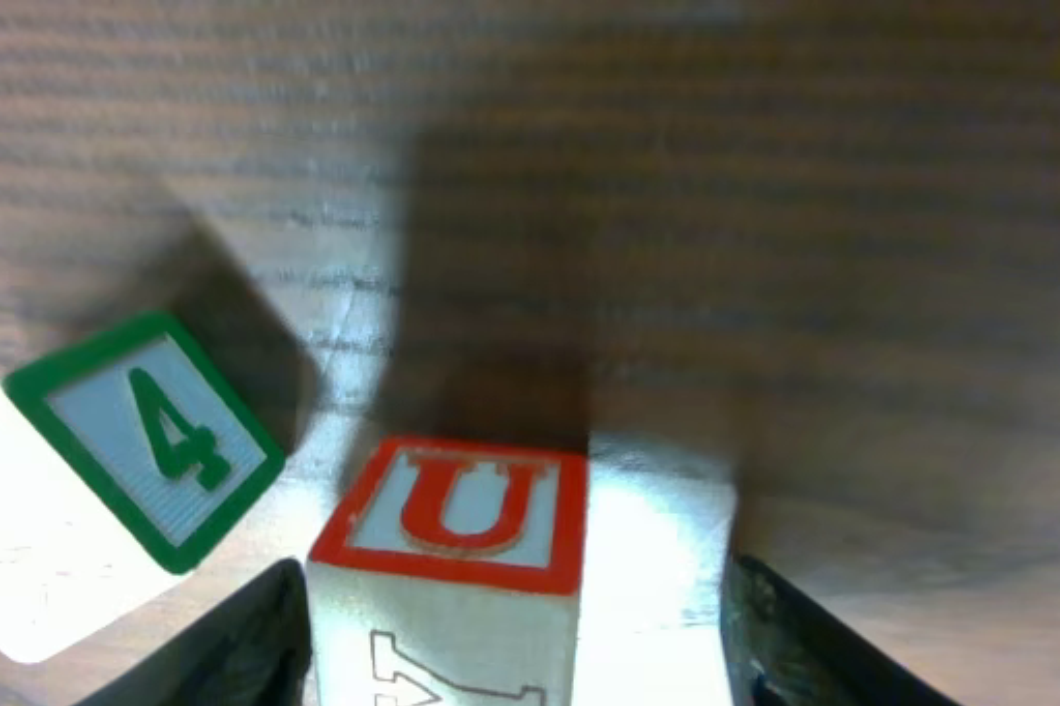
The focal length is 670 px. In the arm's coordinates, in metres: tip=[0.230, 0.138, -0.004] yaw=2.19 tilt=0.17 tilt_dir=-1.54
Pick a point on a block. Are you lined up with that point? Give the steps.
Block: pixel (450, 549)
Where the gripper would land: (503, 616)
Gap right in the picture ≈ -0.004 m
Gap up in the picture ≈ 0.020 m
Picture right, in the arm's axes = (cos(yaw), sin(yaw)) = (cos(2.19), sin(2.19)) = (-0.580, 0.814)
Picture up, in the arm's axes = (-sin(yaw), cos(yaw)) = (-0.814, -0.580)
Move = gap right × picture right + gap up × picture up = -0.004 × (-0.580, 0.814) + 0.020 × (-0.814, -0.580) = (-0.014, -0.015) m
Goal = tip + move = (0.230, 0.138) + (-0.014, -0.015) = (0.216, 0.123) m
Length of the move = √((-0.014)² + (-0.015)²) = 0.021 m
Lined up (within 0.02 m)? 0.021 ≥ 0.02, so no
